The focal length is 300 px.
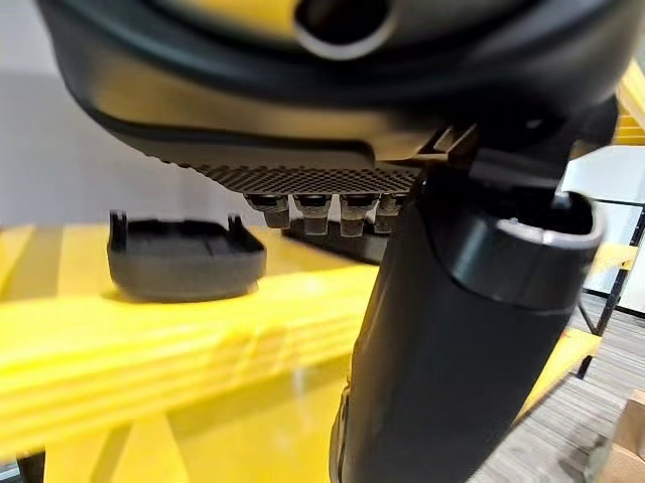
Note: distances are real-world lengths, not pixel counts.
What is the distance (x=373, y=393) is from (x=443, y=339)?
0.091 feet

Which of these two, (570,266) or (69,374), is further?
(69,374)

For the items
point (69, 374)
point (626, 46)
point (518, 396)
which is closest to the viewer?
point (626, 46)

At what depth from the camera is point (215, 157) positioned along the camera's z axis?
0.223ft

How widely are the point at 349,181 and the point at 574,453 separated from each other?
1.190 metres

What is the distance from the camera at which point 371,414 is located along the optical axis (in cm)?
8.0

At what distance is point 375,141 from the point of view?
0.201 ft

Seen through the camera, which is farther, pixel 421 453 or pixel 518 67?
pixel 421 453

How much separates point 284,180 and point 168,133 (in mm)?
37

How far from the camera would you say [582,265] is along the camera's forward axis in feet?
0.178

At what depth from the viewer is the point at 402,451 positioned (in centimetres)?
7.8

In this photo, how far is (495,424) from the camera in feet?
0.226

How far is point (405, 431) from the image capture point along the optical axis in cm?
7.5

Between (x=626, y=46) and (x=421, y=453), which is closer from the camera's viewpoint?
(x=626, y=46)

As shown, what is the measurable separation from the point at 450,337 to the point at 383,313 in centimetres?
1.9

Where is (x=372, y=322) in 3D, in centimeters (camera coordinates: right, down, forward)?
(1.0, 1.8, 8.4)

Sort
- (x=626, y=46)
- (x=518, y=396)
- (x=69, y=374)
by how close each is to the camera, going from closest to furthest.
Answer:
(x=626, y=46) → (x=518, y=396) → (x=69, y=374)

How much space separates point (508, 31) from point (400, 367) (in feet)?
0.215

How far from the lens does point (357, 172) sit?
0.083 m

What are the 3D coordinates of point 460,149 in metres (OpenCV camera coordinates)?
(0.026, -0.022, 0.063)

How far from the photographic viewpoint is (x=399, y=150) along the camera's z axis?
0.208 ft

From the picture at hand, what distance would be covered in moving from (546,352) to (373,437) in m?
0.046

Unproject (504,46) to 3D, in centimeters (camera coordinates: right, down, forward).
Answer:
(2.5, -3.1, 4.6)
